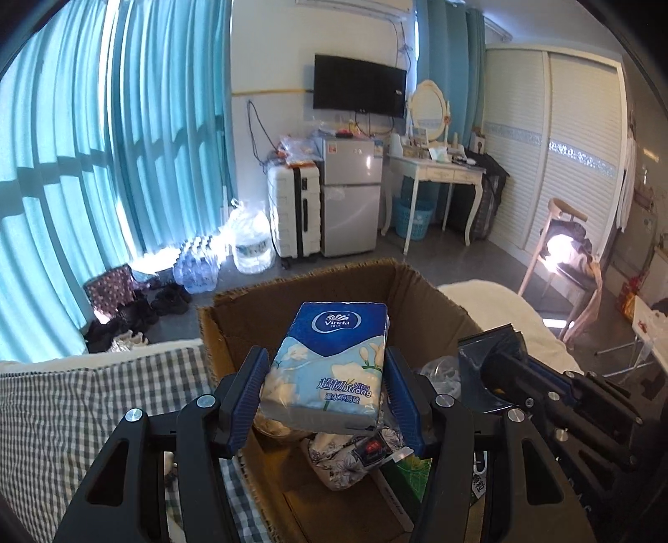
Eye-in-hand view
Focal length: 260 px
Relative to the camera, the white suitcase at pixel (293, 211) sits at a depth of 148.3 centimeters.
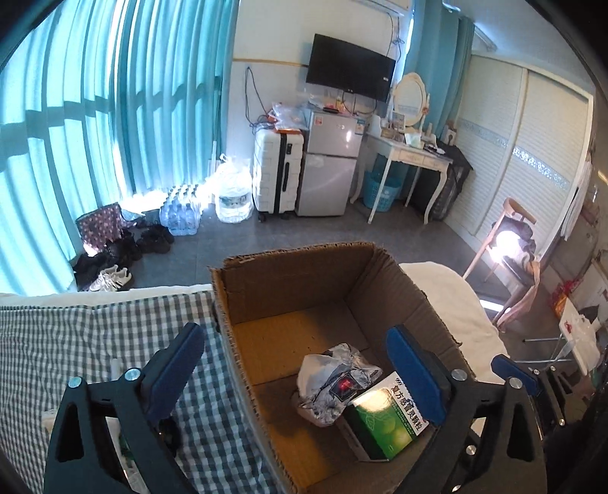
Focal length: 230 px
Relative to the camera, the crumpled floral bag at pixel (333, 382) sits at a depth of 24.1 centimeters.
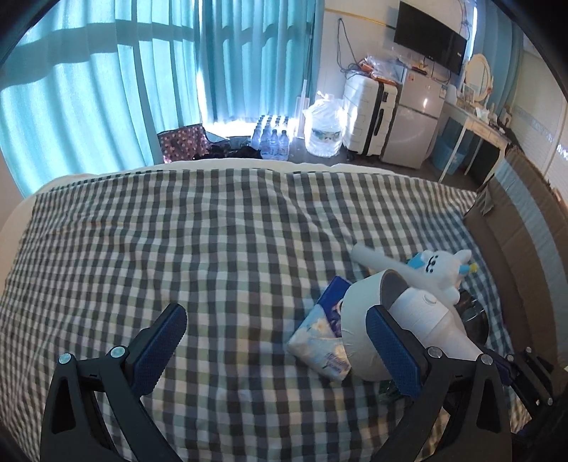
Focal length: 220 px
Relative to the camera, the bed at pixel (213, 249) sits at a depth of 20.3 centimeters.
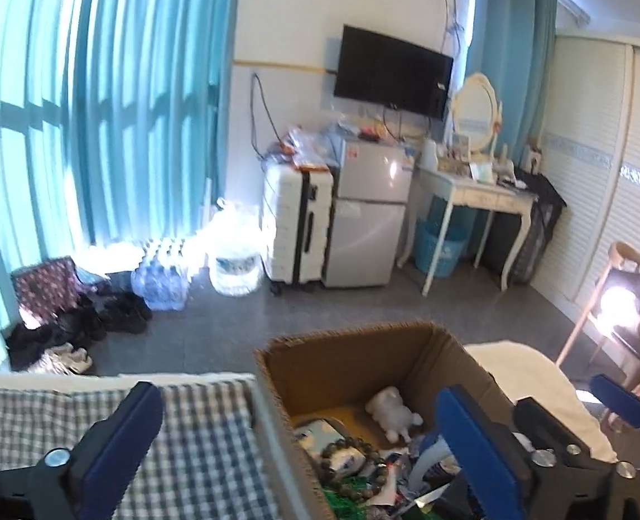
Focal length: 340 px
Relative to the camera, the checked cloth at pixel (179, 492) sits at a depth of 29.5 centimeters.
